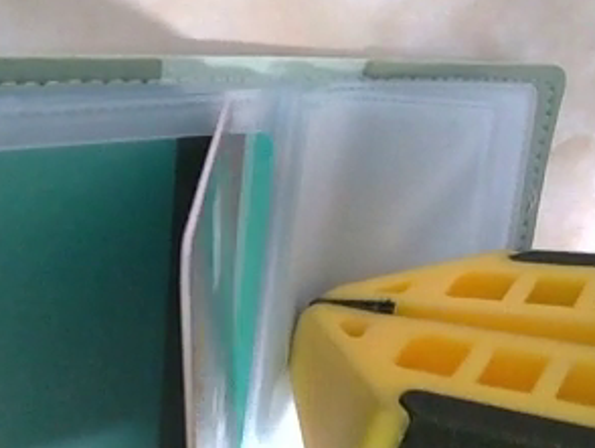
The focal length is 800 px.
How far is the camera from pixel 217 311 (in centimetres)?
12.5

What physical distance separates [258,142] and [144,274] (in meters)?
0.029

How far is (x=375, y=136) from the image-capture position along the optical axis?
14.9 cm

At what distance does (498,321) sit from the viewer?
0.129 metres

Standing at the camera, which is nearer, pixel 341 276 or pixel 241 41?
pixel 241 41

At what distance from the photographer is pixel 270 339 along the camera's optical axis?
0.142 metres

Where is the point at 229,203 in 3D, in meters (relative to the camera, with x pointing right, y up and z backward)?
(-0.011, 0.003, -0.126)

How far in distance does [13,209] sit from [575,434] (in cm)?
7.5

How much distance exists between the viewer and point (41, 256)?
103 millimetres

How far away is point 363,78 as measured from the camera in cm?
14.5

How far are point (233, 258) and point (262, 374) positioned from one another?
0.025 metres

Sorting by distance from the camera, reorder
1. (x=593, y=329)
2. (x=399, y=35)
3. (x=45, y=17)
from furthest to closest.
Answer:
1. (x=399, y=35)
2. (x=593, y=329)
3. (x=45, y=17)

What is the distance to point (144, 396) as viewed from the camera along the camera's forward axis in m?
0.121

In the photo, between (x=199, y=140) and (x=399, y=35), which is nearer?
(x=199, y=140)

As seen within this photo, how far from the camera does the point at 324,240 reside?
146 millimetres

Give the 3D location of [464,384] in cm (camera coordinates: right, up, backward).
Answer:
(2.3, -2.2, -11.2)

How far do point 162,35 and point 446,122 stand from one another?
0.225ft

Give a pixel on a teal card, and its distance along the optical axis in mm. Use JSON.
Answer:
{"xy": [41, 376], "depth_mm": 107}
